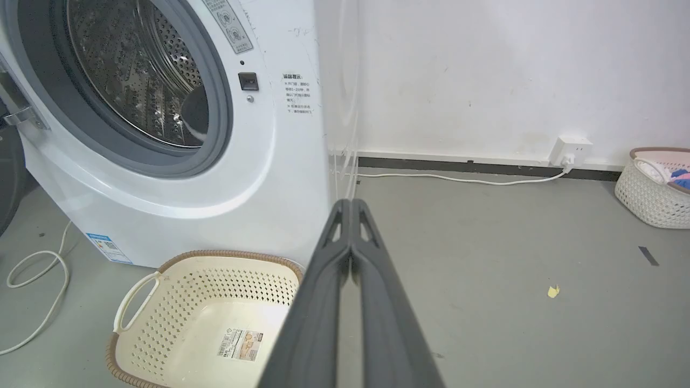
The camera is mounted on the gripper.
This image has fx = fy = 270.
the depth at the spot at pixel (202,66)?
around 31.9 cm
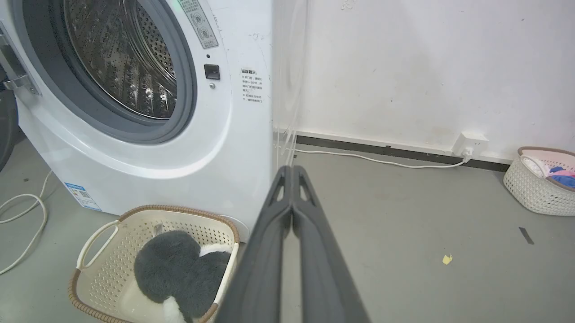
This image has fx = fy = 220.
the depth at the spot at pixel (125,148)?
around 47.5 cm
